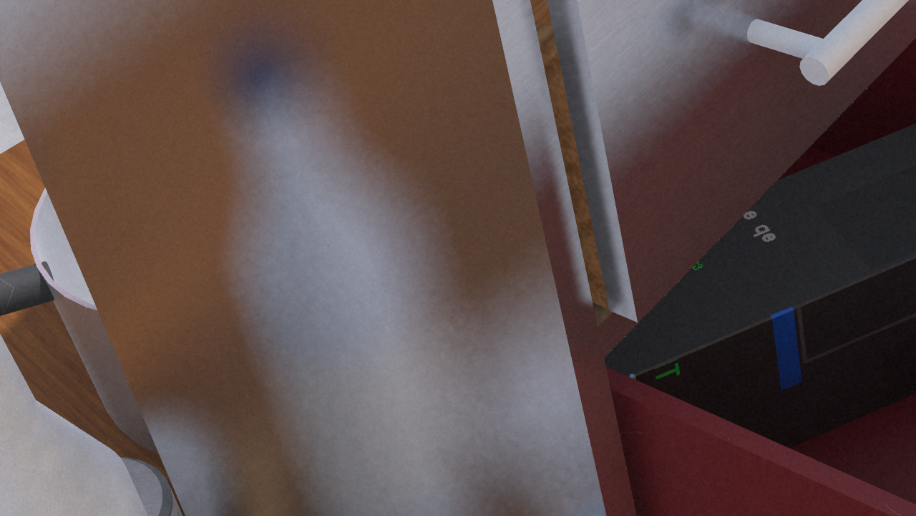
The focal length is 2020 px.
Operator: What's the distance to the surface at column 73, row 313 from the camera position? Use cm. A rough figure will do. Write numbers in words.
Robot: one hundred eight centimetres
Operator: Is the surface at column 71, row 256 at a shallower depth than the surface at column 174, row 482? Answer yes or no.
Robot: no
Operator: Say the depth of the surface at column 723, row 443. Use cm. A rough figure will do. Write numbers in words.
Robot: sixty-nine centimetres
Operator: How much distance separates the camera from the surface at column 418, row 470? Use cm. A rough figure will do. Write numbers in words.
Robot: eighty centimetres
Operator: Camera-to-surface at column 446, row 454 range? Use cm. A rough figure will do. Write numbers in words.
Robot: seventy-eight centimetres
